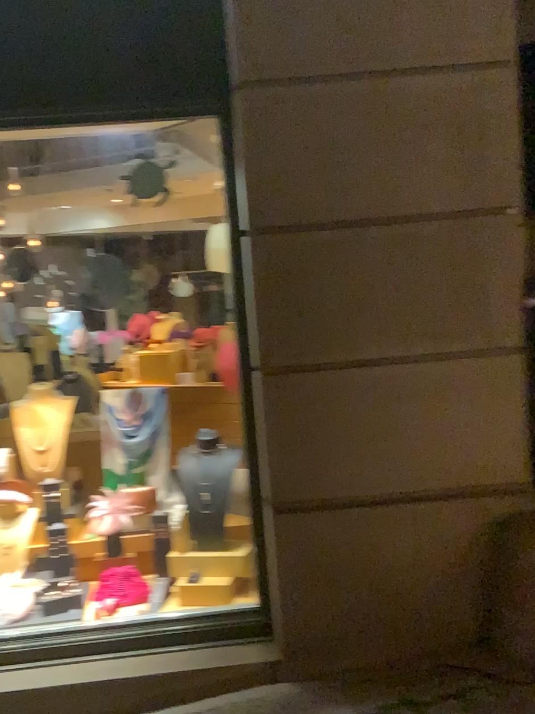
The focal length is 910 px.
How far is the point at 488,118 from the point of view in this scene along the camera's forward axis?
3.05 meters

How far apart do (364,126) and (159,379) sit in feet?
4.28

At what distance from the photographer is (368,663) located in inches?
125

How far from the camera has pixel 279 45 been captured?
2.98 meters

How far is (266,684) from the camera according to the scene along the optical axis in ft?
10.4

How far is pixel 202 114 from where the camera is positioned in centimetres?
316

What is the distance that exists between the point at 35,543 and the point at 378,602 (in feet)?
4.68

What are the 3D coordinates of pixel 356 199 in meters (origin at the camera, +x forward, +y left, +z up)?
(3.04, -0.29, 0.52)

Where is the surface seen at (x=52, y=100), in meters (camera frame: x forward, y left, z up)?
(3.07, 0.73, 0.87)

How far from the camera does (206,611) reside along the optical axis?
3.33m

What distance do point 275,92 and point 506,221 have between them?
886 mm

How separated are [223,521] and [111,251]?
4.02 feet

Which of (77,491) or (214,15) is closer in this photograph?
(214,15)

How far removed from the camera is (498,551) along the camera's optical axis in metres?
3.19

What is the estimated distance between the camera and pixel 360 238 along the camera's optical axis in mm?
3061

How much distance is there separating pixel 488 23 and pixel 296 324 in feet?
3.82

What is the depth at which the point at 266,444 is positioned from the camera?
3.13 m

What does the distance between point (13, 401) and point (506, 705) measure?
239 cm

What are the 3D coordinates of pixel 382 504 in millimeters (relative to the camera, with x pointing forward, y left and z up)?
(3163, -394, -507)

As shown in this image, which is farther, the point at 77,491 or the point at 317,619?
the point at 77,491
